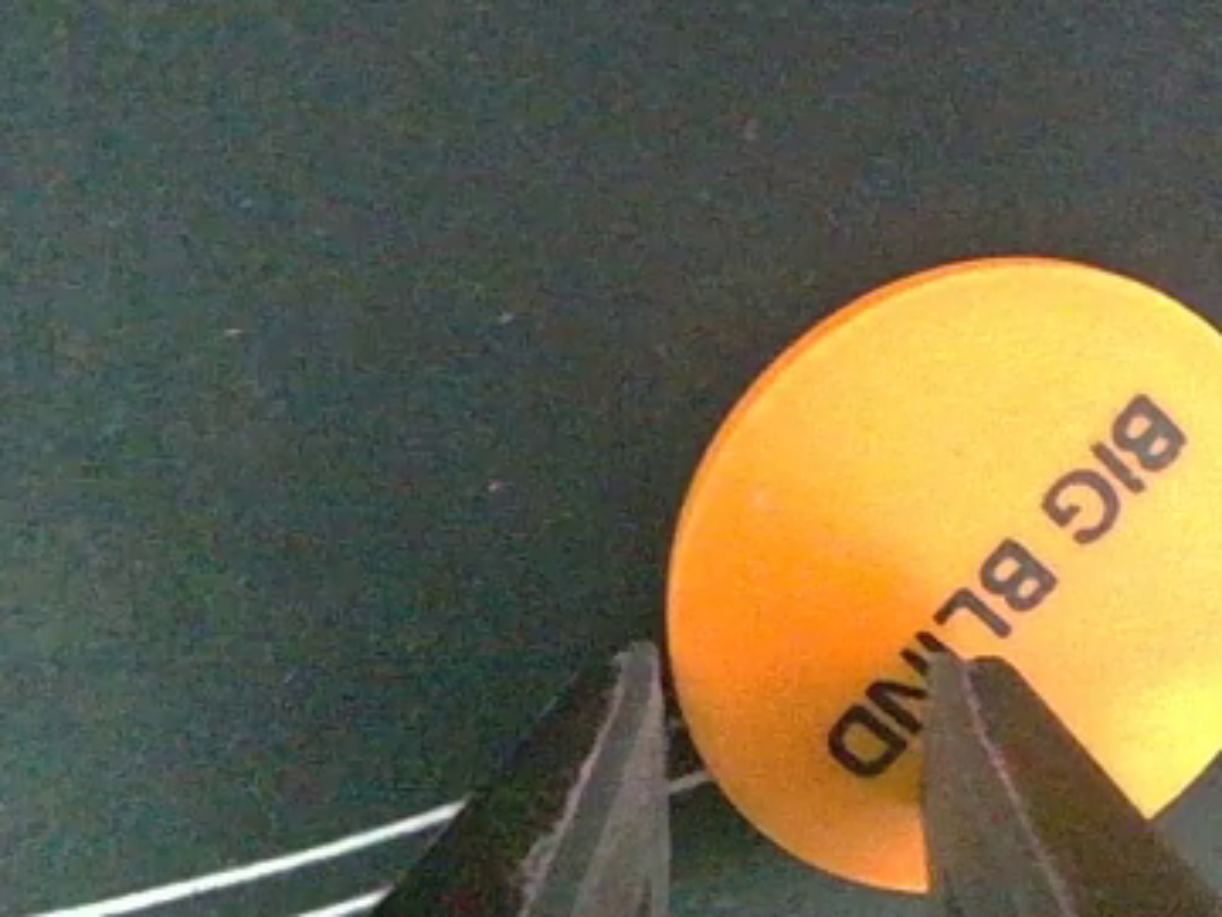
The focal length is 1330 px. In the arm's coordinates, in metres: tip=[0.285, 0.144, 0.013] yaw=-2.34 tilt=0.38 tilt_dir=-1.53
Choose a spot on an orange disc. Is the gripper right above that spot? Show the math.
Orange disc: at (1020, 463)
Where the gripper would land: (798, 728)
Offset right in the picture ~ 0.015 m
Offset up in the picture ~ 0.019 m
Picture right, in the arm's axes = (cos(yaw), sin(yaw)) = (cos(-2.34), sin(-2.34)) = (-0.696, -0.718)
Picture up, in the arm's axes = (-sin(yaw), cos(yaw)) = (0.718, -0.696)
Move = offset right * picture right + offset up * picture up = 0.015 * (-0.696, -0.718) + 0.019 * (0.718, -0.696) = (0.003, -0.024) m
New position = tip + move = (0.285, 0.144) + (0.003, -0.024) = (0.288, 0.120) m
Length of the move = sqrt(0.003**2 + (-0.024)**2) = 0.024 m
Lined up (within 0.02 m)? 0.024 >= 0.02, so no
